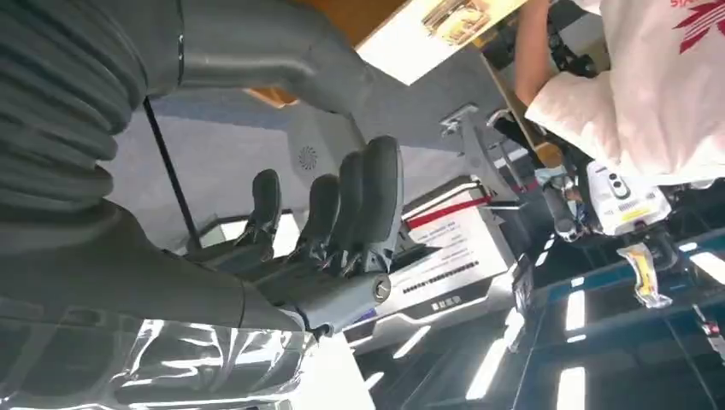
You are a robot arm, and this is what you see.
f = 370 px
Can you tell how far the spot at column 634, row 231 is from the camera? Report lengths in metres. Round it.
1.7 meters

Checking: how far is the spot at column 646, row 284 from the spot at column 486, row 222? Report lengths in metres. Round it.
4.5 meters

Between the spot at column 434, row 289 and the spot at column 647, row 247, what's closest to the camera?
The spot at column 647, row 247

